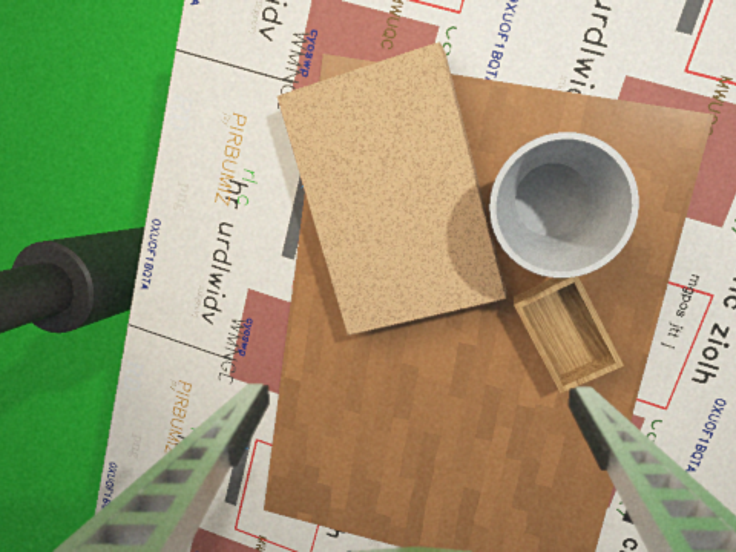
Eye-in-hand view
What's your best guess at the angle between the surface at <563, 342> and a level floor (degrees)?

0 degrees

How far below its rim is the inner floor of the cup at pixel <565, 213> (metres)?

0.100 metres

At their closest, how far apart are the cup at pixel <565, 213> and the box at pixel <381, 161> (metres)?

0.016 metres

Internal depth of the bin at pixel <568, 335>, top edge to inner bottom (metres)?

0.027 metres

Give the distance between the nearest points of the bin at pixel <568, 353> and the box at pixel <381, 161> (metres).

0.009 metres

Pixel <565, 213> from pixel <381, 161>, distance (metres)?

0.156 metres

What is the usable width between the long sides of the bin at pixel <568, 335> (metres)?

0.046 metres

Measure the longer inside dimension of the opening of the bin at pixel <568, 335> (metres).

0.074 metres

